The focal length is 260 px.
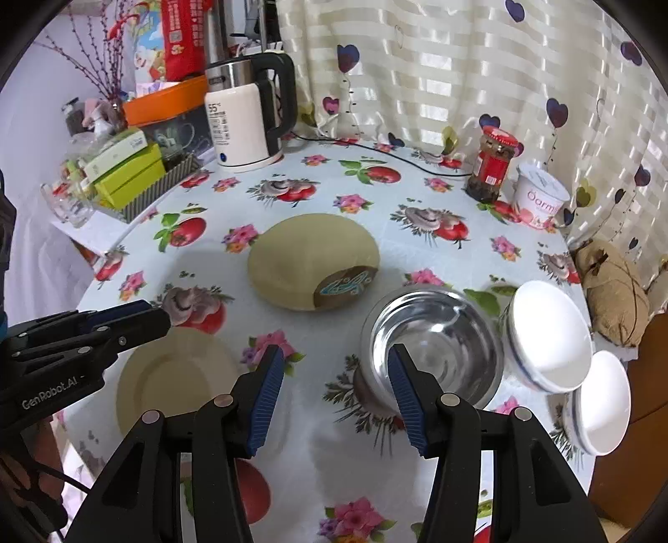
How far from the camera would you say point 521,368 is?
15.4 cm

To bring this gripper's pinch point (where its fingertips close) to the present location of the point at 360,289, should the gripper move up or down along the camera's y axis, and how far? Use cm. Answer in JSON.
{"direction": "up", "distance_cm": 3.1}

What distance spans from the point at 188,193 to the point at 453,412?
0.522 metres

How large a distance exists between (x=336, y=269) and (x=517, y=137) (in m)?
0.498

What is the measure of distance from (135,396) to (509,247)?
51.9 cm

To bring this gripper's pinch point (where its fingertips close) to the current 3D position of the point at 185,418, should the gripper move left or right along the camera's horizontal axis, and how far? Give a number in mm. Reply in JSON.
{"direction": "left", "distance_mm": 52}

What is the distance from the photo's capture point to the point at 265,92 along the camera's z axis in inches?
14.26

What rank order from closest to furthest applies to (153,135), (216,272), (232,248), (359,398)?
1. (359,398)
2. (216,272)
3. (232,248)
4. (153,135)

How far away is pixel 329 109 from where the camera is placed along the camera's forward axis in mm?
505

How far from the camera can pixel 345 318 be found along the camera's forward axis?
256 millimetres

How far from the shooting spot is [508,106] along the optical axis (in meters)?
0.321

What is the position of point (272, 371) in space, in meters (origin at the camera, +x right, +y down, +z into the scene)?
(-0.025, 0.037, 0.101)

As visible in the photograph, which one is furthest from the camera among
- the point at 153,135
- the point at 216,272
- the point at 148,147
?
the point at 153,135

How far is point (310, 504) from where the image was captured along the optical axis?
149 millimetres

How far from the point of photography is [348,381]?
21.6 cm

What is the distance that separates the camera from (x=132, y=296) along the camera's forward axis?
0.275m

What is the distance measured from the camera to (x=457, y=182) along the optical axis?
434mm

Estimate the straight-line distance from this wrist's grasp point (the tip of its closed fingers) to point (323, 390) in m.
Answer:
0.100

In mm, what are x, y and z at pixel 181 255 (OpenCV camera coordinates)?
(-214, -40, 316)

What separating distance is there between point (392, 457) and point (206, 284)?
27.2cm

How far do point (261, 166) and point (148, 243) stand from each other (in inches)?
10.31

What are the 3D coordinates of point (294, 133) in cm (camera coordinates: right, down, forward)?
(-9.5, -36.4, 53.8)

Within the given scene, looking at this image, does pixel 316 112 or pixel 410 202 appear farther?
pixel 316 112

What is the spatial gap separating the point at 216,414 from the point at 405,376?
71 mm

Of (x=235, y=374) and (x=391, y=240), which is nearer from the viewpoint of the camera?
(x=235, y=374)

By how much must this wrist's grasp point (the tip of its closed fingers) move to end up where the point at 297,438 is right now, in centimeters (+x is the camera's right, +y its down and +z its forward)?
(-3.1, 9.2, 5.6)
